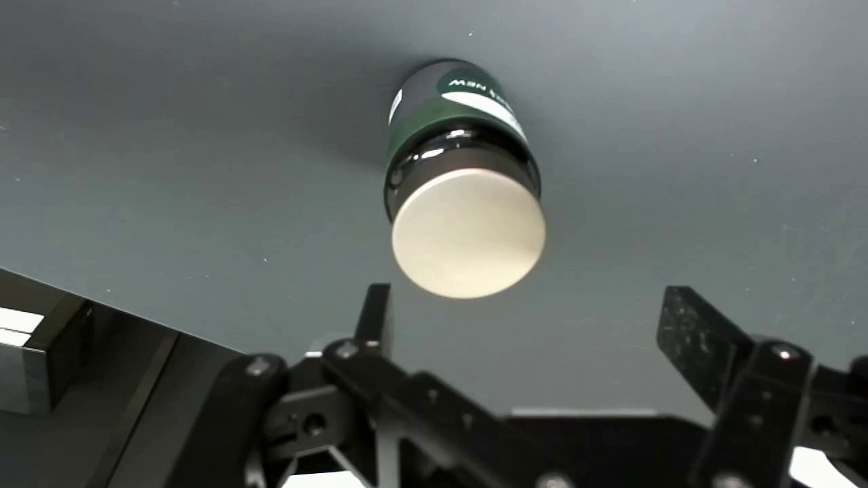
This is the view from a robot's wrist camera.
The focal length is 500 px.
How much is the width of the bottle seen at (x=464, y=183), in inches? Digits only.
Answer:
2.4
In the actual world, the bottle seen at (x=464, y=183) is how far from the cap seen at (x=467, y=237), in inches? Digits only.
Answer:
0.8
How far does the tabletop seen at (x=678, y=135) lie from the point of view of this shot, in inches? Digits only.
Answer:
11.3
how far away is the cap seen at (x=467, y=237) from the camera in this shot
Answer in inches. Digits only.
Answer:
6.9
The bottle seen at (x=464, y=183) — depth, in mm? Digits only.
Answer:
165
